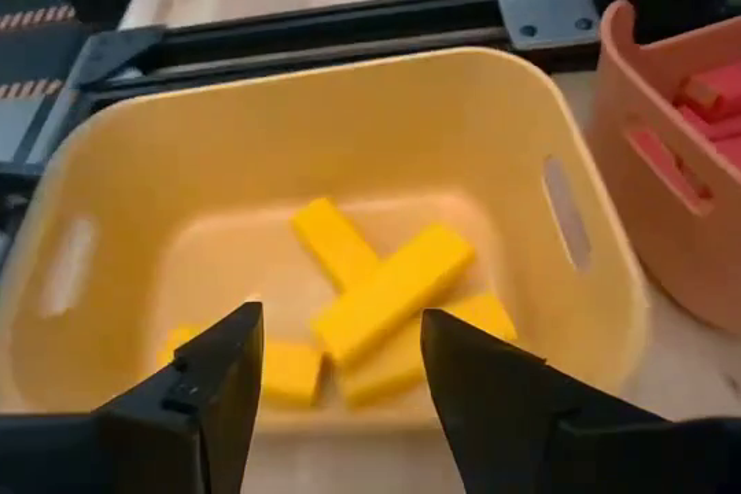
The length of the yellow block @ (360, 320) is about 7.8 cm.
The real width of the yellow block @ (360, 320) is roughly 2.4 cm.
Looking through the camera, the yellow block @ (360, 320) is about 18.9 cm away.
